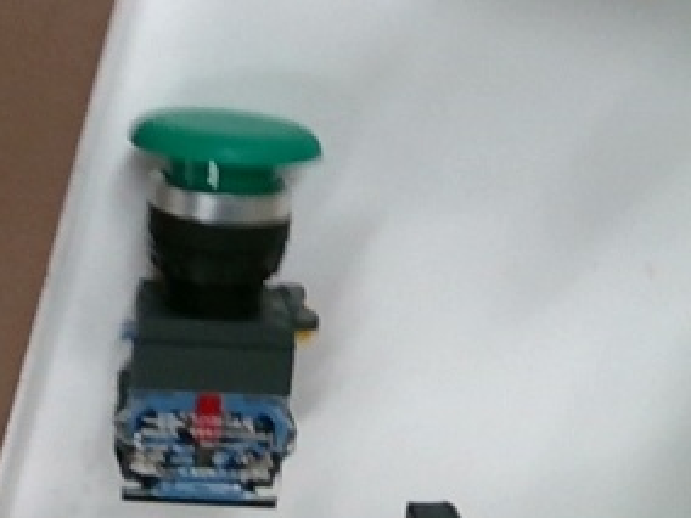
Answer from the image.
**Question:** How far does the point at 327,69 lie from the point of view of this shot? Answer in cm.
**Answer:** 21.1

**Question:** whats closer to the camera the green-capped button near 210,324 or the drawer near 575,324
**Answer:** green-capped button

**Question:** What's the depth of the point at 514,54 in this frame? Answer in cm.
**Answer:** 21.8

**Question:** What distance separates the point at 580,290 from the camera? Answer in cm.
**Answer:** 23.7

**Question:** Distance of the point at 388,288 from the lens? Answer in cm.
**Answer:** 23.0

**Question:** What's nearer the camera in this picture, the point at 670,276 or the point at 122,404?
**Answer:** point at 122,404

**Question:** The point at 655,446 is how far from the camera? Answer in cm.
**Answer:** 25.2

